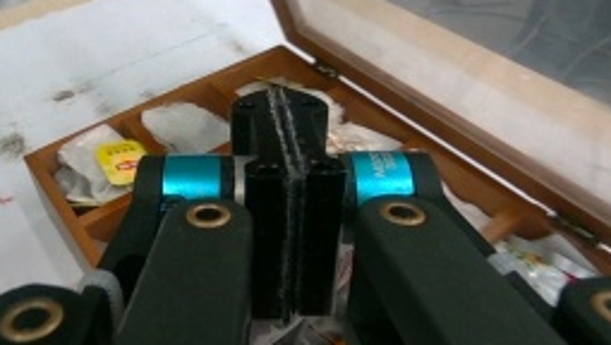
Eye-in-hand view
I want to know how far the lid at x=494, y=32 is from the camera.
21.3 centimeters.
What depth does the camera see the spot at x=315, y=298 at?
9.9 centimeters.
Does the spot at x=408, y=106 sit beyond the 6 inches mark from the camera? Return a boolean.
True
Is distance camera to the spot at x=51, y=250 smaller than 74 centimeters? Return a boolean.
True
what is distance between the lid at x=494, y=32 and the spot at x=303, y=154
14.8 centimeters.
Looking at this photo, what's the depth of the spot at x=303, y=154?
9.5 centimeters.
